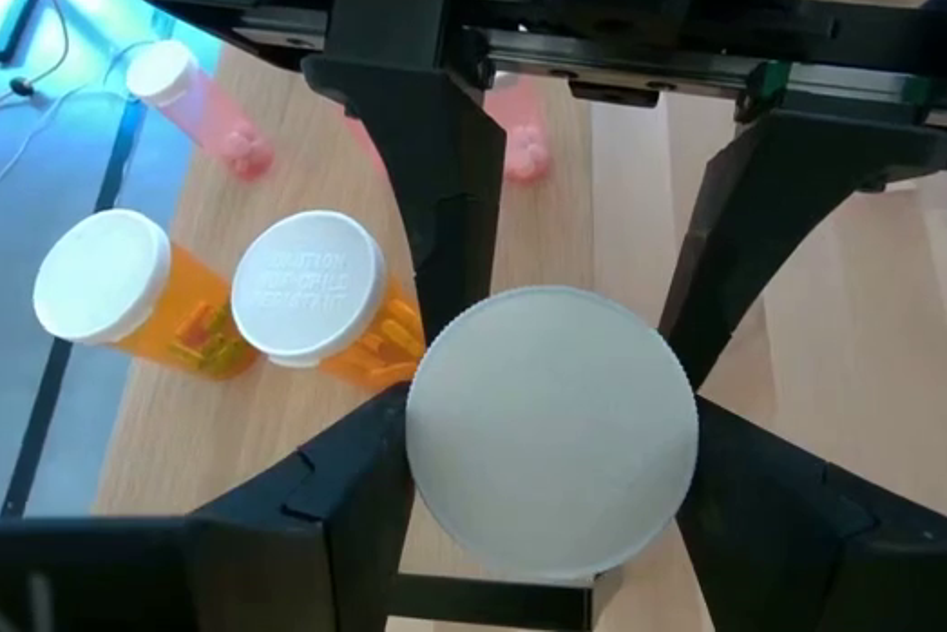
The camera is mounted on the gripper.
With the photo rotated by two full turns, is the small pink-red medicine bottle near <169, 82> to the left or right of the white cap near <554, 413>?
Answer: Left.
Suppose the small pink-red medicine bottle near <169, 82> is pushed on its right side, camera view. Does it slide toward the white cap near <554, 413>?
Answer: No.
